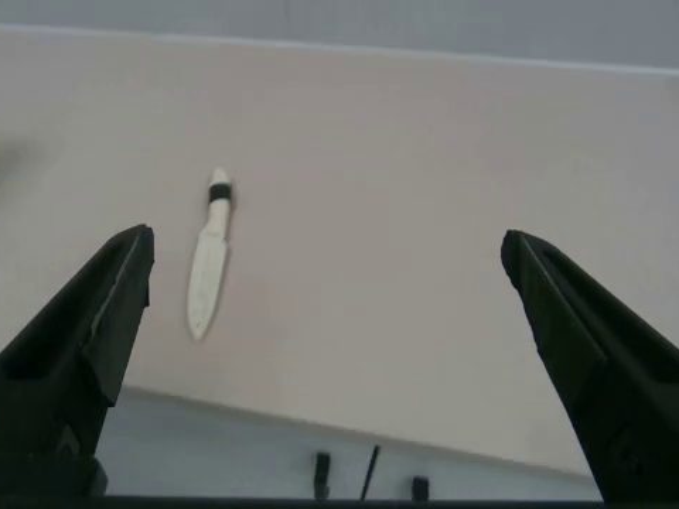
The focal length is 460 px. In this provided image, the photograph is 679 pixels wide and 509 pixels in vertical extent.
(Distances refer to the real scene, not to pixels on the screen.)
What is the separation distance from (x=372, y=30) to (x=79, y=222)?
1.594 feet

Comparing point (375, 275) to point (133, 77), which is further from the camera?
point (133, 77)

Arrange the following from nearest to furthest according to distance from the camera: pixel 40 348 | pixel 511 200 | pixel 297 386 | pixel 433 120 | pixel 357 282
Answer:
pixel 40 348 → pixel 297 386 → pixel 357 282 → pixel 511 200 → pixel 433 120

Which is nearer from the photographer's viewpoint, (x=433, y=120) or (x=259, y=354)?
(x=259, y=354)

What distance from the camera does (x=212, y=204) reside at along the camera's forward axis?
41.9cm

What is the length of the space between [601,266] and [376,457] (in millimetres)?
252

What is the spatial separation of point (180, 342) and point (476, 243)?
267mm

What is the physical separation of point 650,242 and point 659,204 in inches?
2.56

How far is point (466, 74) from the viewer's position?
2.147 feet

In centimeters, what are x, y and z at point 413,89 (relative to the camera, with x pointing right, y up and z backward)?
(9.6, 21.6, -61.5)

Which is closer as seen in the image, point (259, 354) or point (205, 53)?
point (259, 354)

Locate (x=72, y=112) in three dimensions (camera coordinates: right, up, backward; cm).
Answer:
(-32.5, 17.4, -53.3)

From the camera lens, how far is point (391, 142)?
526 mm

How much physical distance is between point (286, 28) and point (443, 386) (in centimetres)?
57.1

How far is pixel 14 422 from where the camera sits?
0.062 m

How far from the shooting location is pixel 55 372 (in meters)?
0.073

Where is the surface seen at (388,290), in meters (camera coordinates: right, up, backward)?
(0.039, -0.030, -0.381)

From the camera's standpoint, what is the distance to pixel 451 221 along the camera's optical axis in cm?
44.4

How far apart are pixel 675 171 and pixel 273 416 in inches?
19.48

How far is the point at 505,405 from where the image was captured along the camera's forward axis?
324mm

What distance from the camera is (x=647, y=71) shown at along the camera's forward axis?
67.4 cm

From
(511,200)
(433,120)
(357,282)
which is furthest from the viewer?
(433,120)

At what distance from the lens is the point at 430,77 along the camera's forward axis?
2.110ft
